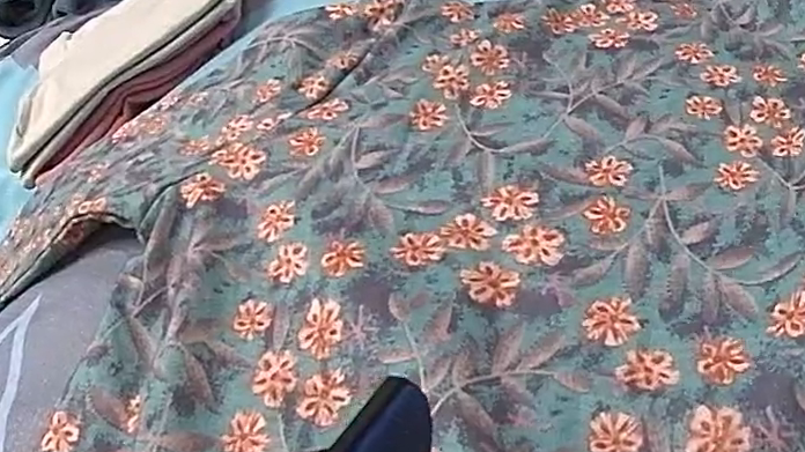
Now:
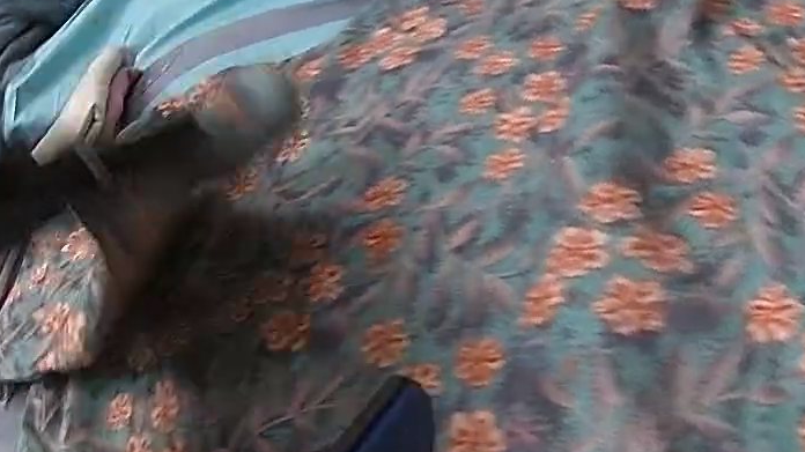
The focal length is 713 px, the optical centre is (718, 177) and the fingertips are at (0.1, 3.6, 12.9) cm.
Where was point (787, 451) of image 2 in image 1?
out of view
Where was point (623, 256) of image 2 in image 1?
out of view
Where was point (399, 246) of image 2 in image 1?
[626, 228]
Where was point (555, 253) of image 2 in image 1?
out of view
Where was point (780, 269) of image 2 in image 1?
out of view
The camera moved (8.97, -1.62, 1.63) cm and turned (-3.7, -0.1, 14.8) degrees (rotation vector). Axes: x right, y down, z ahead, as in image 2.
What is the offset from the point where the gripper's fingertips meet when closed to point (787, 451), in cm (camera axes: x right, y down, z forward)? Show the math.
Same point in image 1: out of view, so can't triangulate
Depth ~ 18.6 cm
Right of the camera ~ 1.9 cm
Down from the camera ~ 7.6 cm
Offset = (right, down, depth) - fingertips = (1.9, 7.6, 18.6) - (0.1, 3.6, 12.9) = (1.8, 4.0, 5.7) cm
Between the fingers? no
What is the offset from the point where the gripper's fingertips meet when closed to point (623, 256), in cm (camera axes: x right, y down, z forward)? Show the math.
Same point in image 1: out of view, so can't triangulate
Depth ~ 22.2 cm
Right of the camera = (x - centre x) * depth / focal length = (623 - 718) * 22.2 / 713 = -3.0 cm
Down from the camera = (y - centre y) * depth / focal length = (256 - 177) * 22.2 / 713 = 2.5 cm
Offset = (right, down, depth) - fingertips = (-3.0, 2.5, 22.2) - (0.1, 3.6, 12.9) = (-3.1, -1.1, 9.3) cm
Between the fingers? no
